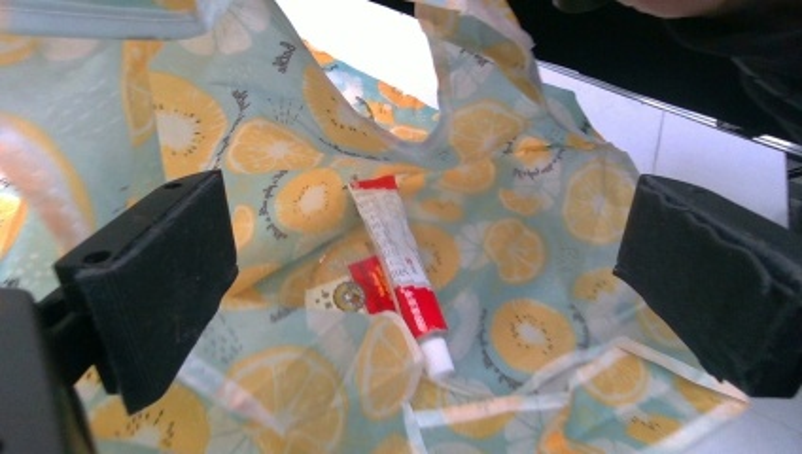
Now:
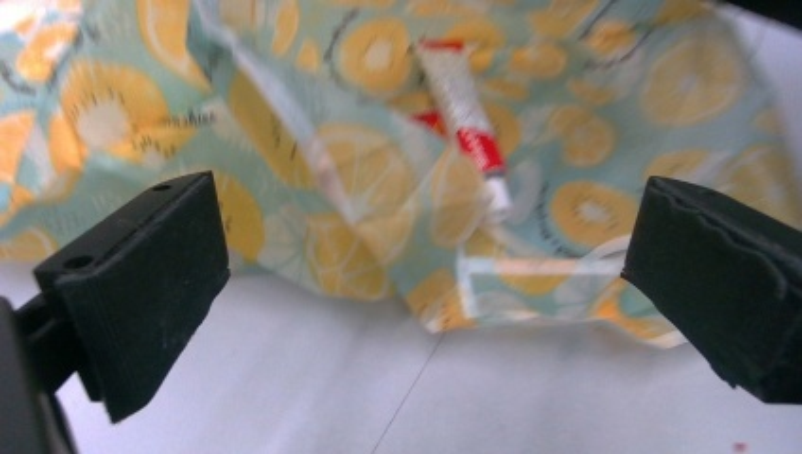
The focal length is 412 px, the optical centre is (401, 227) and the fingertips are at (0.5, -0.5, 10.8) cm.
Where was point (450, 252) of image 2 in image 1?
[395, 415]
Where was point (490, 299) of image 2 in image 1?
[442, 451]
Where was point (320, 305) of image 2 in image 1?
out of view
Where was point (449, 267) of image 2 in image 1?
[396, 431]
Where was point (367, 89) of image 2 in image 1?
[305, 233]
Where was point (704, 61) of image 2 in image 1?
[608, 185]
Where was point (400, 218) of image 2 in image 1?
[329, 414]
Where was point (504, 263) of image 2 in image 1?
[452, 411]
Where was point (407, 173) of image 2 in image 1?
[330, 372]
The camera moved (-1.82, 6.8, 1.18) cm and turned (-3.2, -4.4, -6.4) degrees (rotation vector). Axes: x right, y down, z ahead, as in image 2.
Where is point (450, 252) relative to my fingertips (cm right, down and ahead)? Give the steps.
Same point in image 1: (395, 415)
Lens distortion: small
Corrected for the turn = (395, 415) rotated by (3.2, 4.4, 6.4) degrees = (407, 388)
Disparity in y = 388 - 252 = 136 px
Pixels from centre = 388 - 227 = 161 px
Depth = (focal length · move down - pixels from centre · move ahead) / disparity = (412 · 6.8 - 161 · 1.18) / 136 = (2801.6 - 189.98) / 136 = 2611.62 / 136 = 19.2 cm
Right of the camera = (x - centre x) · depth / focal length = (450 - 401) · 19.2 / 412 = 2.3 cm
Down from the camera = (y - centre y) · depth / focal length = (252 - 227) · 19.2 / 412 = 1.2 cm
Offset = (right, down, depth) - fingertips = (2.3, 1.2, 19.2) - (0.5, -0.5, 10.8) = (1.8, 1.7, 8.4) cm
Is that point where the fingertips would close? no
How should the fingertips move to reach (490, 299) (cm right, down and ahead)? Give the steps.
Same point in image 1: (442, 451)
Lens distortion: small
Corrected for the turn = (442, 451) rotated by (3.2, 4.4, 6.4) degrees = (449, 429)
Disparity in y = 429 - 299 = 130 px
Pixels from centre = 429 - 227 = 202 px
Depth = (focal length · move down - pixels from centre · move ahead) / disparity = (412 · 6.8 - 202 · 1.18) / 130 = (2801.6 - 238.36) / 130 = 2563.24 / 130 = 19.7 cm
Right of the camera = (x - centre x) · depth / focal length = (490 - 401) · 19.7 / 412 = 4.3 cm
Down from the camera = (y - centre y) · depth / focal length = (299 - 227) · 19.7 / 412 = 3.4 cm
Offset = (right, down, depth) - fingertips = (4.3, 3.4, 19.7) - (0.5, -0.5, 10.8) = (3.8, 3.9, 8.9) cm
Is that point where the fingertips would close? no
